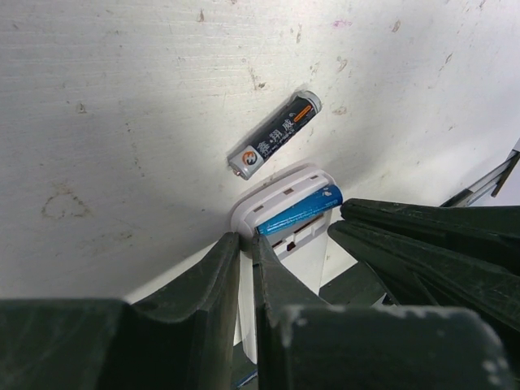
1. In centimetres, what are the coordinates of the white remote control in a camera-aligned frame (x right, y down, z forward) whose origin is the gripper's fingertip point?
(1.7, -2.4, 0.7)
